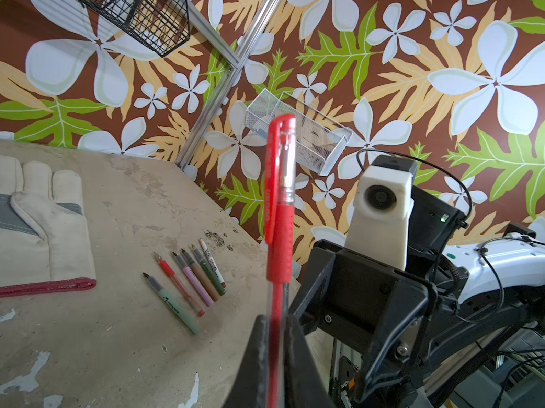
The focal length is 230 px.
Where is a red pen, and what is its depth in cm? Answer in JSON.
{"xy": [168, 270], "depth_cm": 39.5}
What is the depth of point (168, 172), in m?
0.708
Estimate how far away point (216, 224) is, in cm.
64.2
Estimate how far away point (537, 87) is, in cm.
53.4
